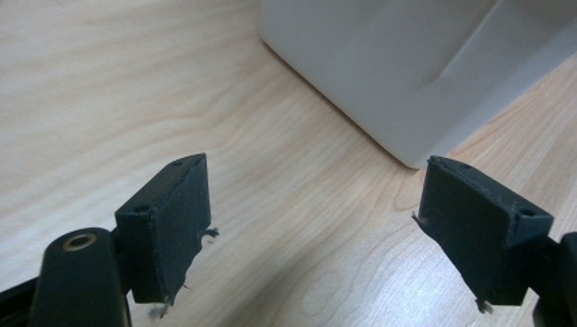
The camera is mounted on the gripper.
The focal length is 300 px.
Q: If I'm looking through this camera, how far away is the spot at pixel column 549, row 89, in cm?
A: Roughly 26.6 cm
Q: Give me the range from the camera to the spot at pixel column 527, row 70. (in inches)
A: Roughly 4.3 in
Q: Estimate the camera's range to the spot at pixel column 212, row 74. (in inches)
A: Roughly 7.8 in
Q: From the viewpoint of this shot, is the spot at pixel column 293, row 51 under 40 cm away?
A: Yes
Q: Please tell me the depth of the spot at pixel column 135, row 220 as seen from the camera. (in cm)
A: Roughly 6.5 cm
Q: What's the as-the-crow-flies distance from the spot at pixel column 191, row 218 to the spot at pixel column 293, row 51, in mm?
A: Roughly 149 mm
